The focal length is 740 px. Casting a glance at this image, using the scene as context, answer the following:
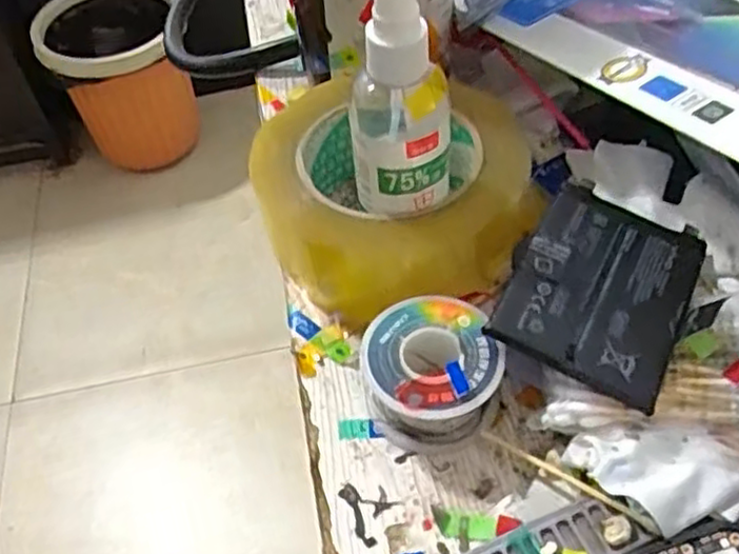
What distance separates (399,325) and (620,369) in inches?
3.29

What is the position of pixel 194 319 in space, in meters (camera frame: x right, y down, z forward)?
(-0.305, 0.074, 1.282)

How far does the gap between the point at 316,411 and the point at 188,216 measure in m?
1.21

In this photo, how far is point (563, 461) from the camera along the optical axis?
27.3 centimetres

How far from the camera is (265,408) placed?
1.21 metres

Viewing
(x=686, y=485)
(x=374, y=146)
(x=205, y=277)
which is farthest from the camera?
(x=205, y=277)

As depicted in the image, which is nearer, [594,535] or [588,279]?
[594,535]

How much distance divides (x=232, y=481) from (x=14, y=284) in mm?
606

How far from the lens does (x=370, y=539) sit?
0.880 ft

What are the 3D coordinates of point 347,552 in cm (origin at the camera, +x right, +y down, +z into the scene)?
(-0.8, 9.9, 26.6)

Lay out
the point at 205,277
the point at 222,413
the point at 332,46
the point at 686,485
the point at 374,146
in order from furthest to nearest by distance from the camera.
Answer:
the point at 205,277 > the point at 222,413 > the point at 332,46 > the point at 374,146 > the point at 686,485

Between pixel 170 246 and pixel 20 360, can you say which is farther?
pixel 170 246

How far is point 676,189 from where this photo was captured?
0.33 meters

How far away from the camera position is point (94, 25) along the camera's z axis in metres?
1.44

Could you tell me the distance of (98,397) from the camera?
3.891 feet

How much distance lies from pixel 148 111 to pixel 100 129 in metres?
0.10

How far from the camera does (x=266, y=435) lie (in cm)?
110.1

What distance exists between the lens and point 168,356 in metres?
1.23

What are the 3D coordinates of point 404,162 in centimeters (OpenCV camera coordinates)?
(1.4, -4.4, 28.6)

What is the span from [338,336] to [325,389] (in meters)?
0.03

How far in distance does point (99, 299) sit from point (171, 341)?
17.8 centimetres

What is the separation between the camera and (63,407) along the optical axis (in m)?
1.18

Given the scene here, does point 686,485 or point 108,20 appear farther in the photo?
point 108,20
